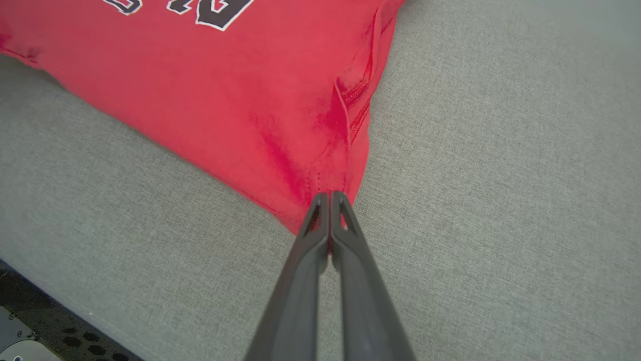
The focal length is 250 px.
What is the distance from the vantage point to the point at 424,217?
0.565 feet

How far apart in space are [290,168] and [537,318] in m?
0.190

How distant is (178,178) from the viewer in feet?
0.562

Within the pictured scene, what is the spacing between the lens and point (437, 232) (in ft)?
0.557

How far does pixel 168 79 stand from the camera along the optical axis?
0.588 ft

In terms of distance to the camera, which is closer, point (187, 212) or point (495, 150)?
point (187, 212)

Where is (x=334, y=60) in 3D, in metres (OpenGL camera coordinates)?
(0.012, 0.094, -0.194)

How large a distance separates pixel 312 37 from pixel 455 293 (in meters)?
0.216

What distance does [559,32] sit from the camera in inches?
10.73

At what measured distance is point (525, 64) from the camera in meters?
0.237

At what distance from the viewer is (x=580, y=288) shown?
0.165m

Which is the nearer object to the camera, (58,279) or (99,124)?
(58,279)

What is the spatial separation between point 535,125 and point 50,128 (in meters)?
0.393

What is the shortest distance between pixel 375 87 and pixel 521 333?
194 millimetres

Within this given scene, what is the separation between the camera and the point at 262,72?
18.4 centimetres

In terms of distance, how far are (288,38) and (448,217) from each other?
185mm

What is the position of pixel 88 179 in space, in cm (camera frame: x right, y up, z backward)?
(-16.4, 0.1, -17.0)

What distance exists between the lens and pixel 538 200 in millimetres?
184

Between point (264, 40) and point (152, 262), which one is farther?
point (264, 40)

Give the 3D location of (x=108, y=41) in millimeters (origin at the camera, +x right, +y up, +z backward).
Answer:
(-166, 109, -186)

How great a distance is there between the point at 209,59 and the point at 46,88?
13.8 cm
